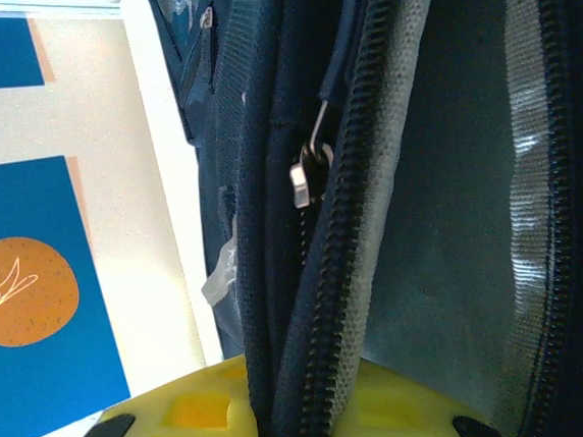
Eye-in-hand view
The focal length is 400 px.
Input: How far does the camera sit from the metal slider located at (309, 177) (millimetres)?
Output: 69
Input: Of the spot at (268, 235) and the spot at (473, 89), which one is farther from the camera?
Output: spot at (473, 89)
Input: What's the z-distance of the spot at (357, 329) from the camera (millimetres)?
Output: 61
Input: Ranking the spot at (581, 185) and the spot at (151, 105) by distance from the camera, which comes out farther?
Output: spot at (151, 105)
